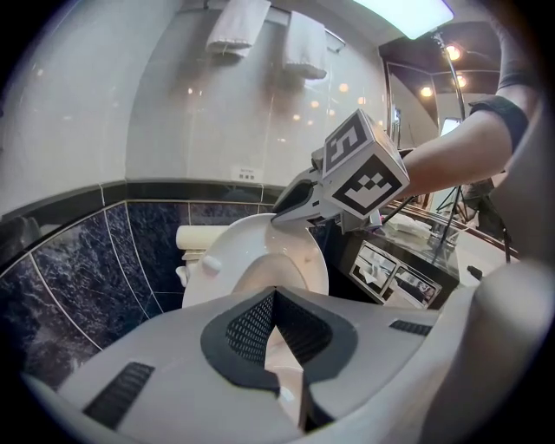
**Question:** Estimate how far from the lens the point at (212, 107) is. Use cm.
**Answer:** 29.6

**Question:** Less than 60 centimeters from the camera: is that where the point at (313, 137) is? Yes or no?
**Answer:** Yes.

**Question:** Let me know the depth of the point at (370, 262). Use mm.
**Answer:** 402

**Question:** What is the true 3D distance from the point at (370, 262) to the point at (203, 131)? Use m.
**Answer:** 0.703

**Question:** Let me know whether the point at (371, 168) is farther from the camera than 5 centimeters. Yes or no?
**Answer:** Yes.

